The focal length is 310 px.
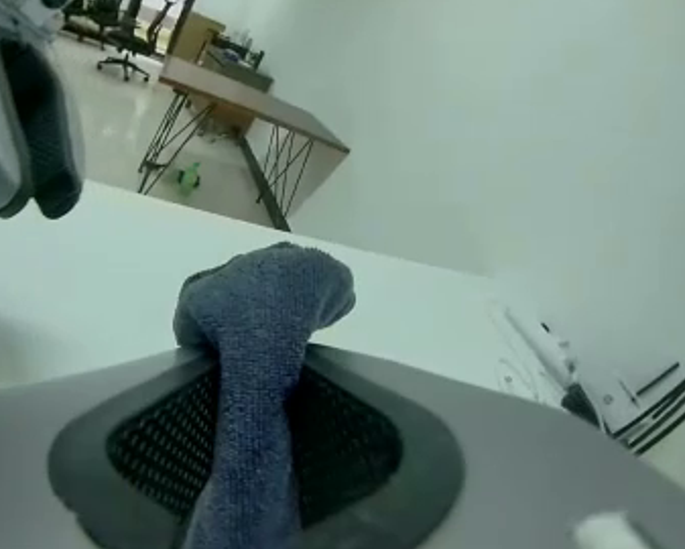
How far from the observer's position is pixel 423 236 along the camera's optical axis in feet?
4.026

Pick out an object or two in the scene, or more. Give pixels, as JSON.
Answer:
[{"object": "cloth", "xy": [240, 476]}]

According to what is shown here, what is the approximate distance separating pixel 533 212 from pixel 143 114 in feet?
9.689

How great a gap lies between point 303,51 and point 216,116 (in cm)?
110.7

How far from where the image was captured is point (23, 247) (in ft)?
0.684

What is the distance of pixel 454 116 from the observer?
1120 mm

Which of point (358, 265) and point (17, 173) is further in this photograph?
point (358, 265)

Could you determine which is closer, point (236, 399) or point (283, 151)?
point (236, 399)

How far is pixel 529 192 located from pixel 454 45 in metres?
0.713

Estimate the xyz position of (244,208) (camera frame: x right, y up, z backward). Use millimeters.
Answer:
(-663, 441, -2003)

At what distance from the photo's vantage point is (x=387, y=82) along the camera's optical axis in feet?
4.506

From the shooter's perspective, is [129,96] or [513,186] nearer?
[513,186]

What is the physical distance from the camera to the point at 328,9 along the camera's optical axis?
1742mm

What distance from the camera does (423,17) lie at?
46.59 inches

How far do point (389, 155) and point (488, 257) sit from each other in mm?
644

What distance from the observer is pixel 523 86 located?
0.913 metres

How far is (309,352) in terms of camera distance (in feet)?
0.339

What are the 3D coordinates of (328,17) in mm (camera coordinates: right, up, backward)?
(-9, 1827, -1746)
